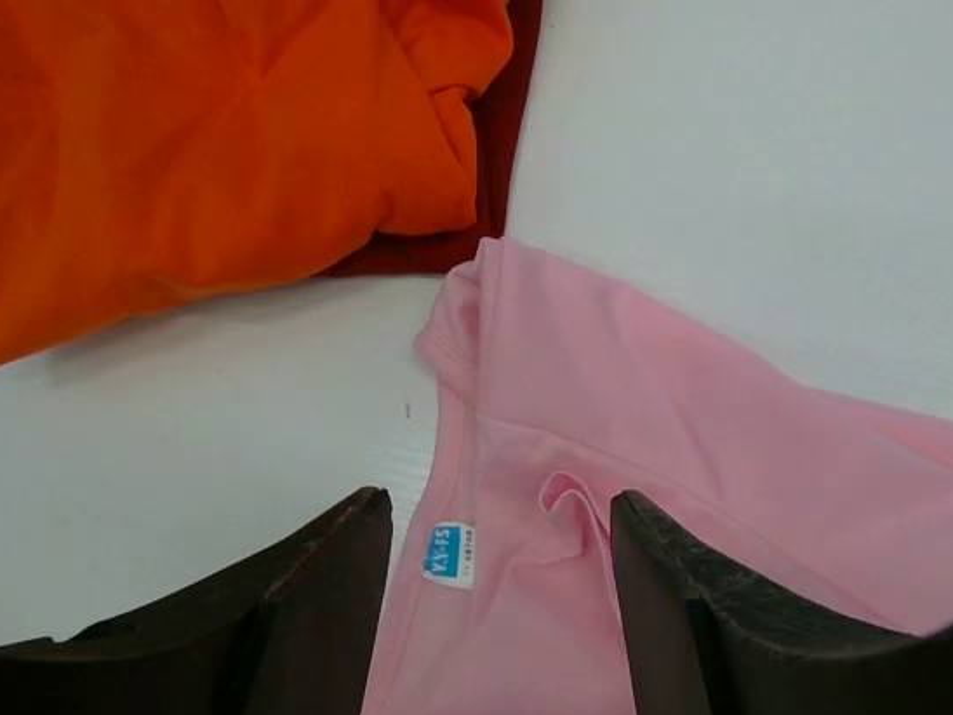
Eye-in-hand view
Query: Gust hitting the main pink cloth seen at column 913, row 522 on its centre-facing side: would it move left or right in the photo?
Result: right
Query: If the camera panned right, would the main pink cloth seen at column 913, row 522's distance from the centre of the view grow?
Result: no
